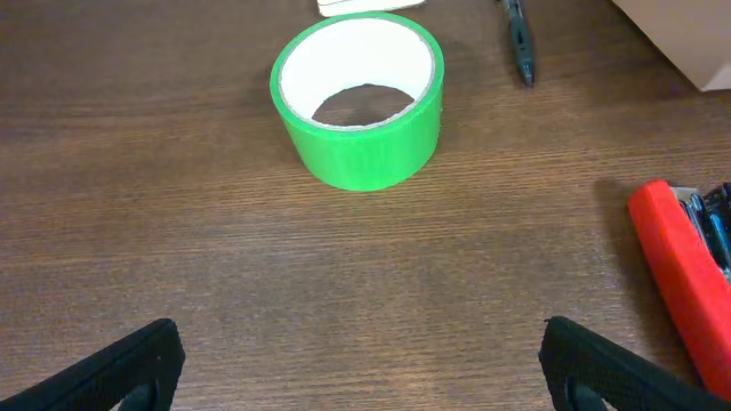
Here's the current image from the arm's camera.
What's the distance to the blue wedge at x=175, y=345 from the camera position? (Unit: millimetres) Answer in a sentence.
This image doesn't seem to have a blue wedge in it.
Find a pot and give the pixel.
There isn't a pot in this view.
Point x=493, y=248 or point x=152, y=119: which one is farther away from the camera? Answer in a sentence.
Point x=152, y=119 is the more distant one.
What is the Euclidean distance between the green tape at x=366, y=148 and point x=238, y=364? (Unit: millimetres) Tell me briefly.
Approximately 120 mm.
